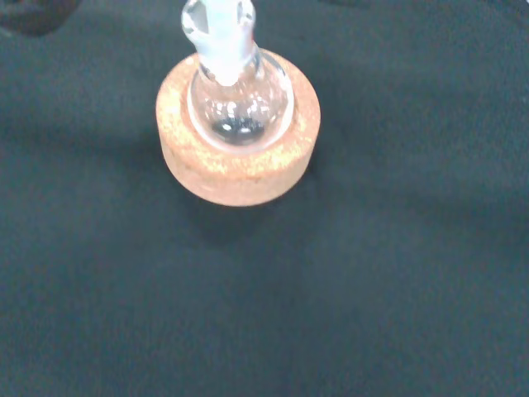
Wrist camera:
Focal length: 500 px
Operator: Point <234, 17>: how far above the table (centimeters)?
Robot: Measured up from the table, point <234, 17> is at 8.5 cm.
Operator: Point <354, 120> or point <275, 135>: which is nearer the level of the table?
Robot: The one that's lower is point <354, 120>.
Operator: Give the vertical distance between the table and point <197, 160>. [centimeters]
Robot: Relative to the table, the height of point <197, 160> is 2.9 cm.
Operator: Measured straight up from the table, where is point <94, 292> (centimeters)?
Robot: Measured up from the table, point <94, 292> is at 0.0 cm.
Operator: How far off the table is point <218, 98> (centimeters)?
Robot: Measured up from the table, point <218, 98> is at 4.4 cm.
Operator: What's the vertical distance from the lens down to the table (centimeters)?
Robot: The lens's height over the table is 21.6 cm.
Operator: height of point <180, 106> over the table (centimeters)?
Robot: Relative to the table, the height of point <180, 106> is 3.1 cm.
